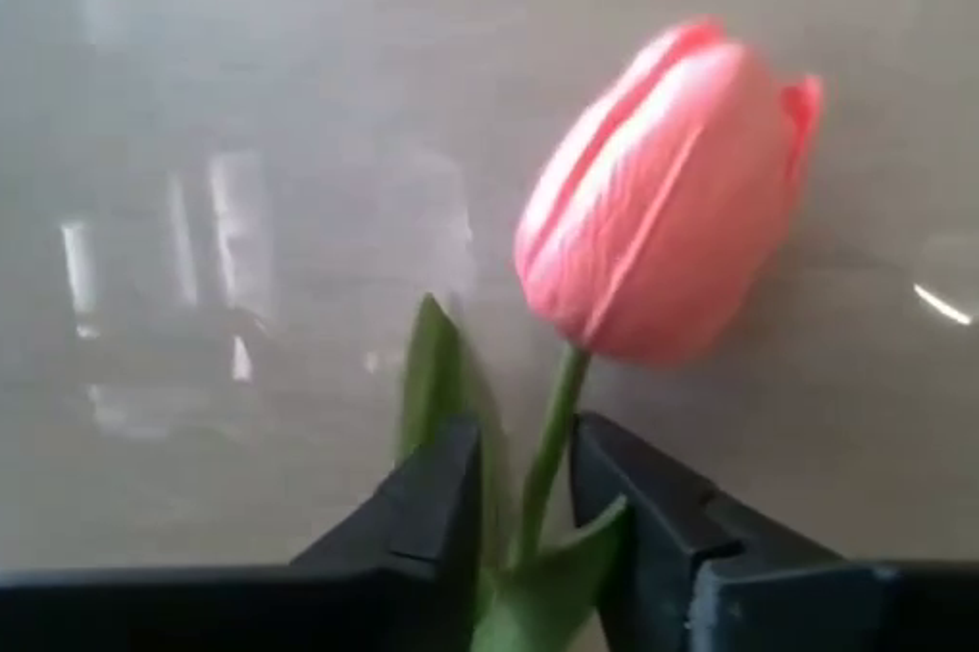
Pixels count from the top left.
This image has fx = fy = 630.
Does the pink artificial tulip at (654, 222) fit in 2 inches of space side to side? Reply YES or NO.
YES
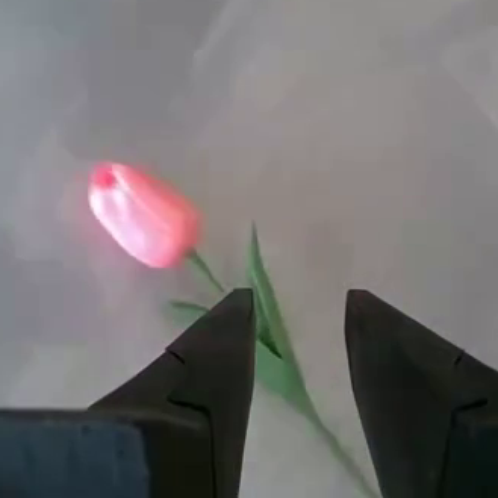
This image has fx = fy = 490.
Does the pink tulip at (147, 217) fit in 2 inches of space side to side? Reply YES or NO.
YES
